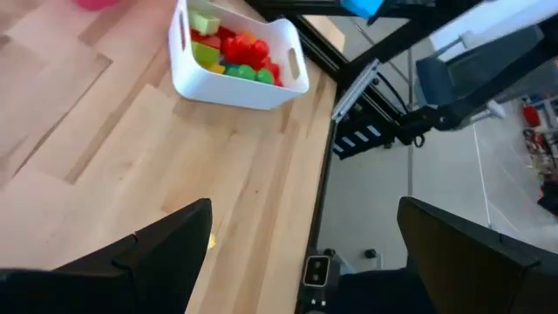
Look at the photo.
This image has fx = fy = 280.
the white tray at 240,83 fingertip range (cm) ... 30.1
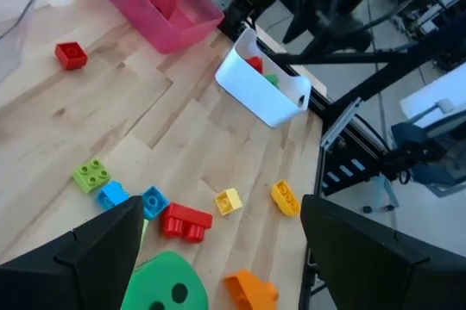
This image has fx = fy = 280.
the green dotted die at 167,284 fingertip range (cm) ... 18.4
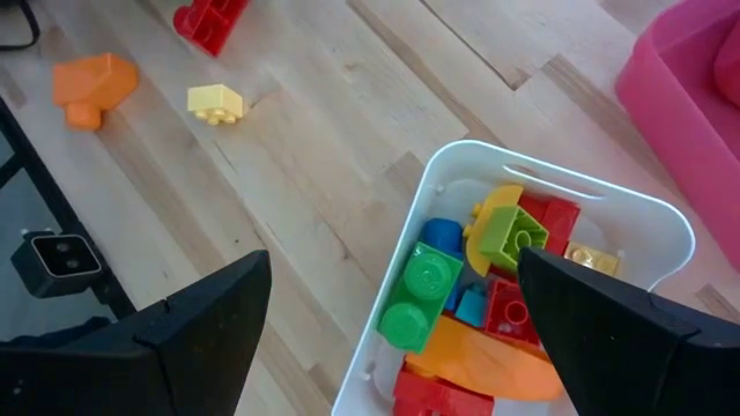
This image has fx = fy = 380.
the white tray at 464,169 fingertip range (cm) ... 16.8
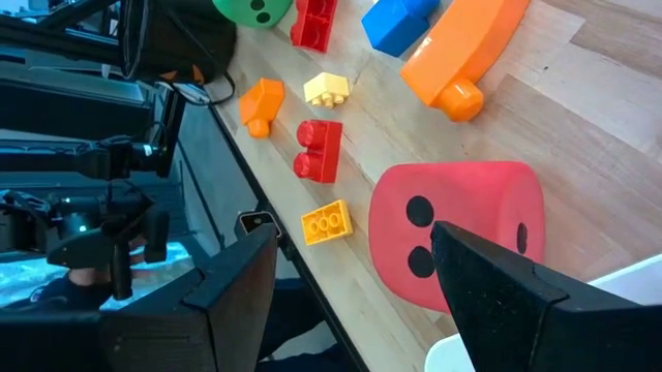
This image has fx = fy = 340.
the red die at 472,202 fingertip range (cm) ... 8.2
